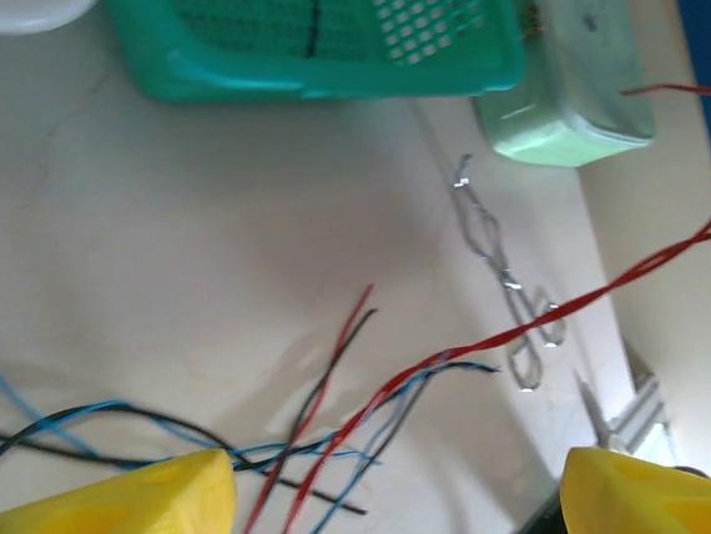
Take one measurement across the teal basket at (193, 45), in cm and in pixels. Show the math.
True size ≈ 24.6 cm
Edge pixels: (122, 46), (523, 46)
Size in the image = 523 − 122 = 401 px
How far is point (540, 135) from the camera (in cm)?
45.4
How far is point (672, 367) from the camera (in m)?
0.663
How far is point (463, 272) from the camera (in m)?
0.427
